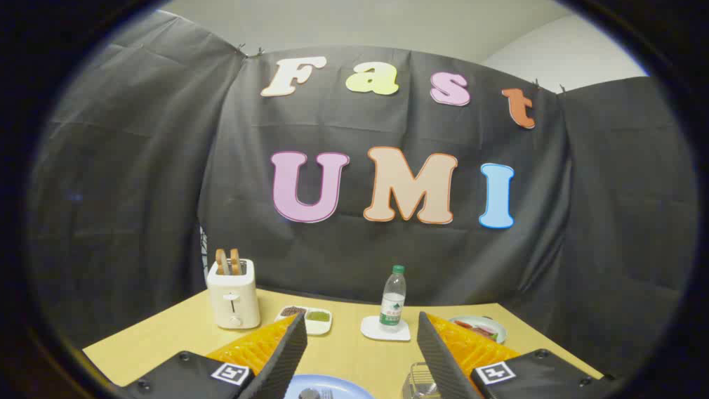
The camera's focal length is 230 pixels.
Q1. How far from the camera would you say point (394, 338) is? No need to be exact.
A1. 51 centimeters

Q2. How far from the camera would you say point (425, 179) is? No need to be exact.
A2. 84 centimeters

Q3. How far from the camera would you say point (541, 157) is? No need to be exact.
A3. 82 centimeters

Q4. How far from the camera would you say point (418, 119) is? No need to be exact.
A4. 86 centimeters

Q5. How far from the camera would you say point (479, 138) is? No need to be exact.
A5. 84 centimeters

